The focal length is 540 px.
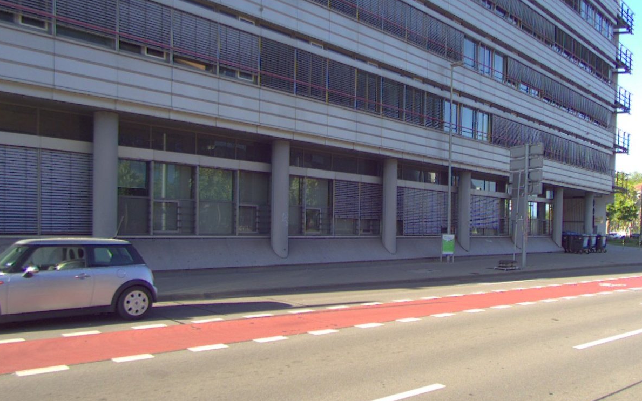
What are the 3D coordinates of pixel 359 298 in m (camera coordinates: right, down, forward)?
(0.91, 2.20, 12.35)

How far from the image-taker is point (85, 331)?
819 cm

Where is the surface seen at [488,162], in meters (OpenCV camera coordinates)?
(8.52, -1.85, 27.06)

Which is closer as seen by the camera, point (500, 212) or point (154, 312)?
point (154, 312)

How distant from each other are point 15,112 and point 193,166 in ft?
16.5

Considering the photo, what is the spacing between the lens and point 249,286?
13.6 meters

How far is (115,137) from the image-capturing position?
1464cm

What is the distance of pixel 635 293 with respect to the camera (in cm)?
1356

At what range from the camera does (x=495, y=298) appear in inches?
495

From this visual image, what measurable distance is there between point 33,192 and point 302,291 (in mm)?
7217

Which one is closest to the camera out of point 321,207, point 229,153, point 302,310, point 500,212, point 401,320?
point 401,320

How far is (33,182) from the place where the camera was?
1386 centimetres

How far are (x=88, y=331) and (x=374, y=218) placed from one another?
1602cm

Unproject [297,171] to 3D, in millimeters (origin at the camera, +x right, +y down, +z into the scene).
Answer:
(-833, -1010, 19681)

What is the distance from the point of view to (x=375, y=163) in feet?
75.5

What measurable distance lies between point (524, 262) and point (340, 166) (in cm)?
935

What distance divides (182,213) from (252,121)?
11.5 ft

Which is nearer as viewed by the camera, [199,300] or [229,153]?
[199,300]

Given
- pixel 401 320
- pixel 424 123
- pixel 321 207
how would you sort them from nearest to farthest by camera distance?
pixel 401 320, pixel 321 207, pixel 424 123

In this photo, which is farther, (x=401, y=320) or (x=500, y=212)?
(x=500, y=212)

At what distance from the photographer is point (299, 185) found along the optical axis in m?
20.3

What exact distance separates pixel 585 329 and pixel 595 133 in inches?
1337

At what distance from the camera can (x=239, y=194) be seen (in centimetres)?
1820
